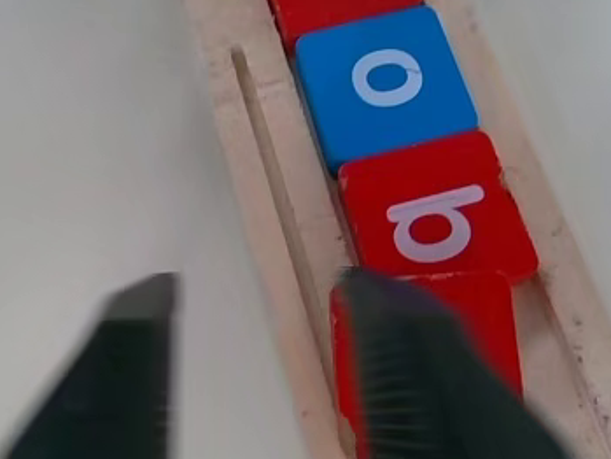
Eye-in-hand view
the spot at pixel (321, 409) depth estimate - 13.7 cm
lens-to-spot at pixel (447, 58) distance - 15.2 cm
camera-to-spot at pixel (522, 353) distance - 13.7 cm
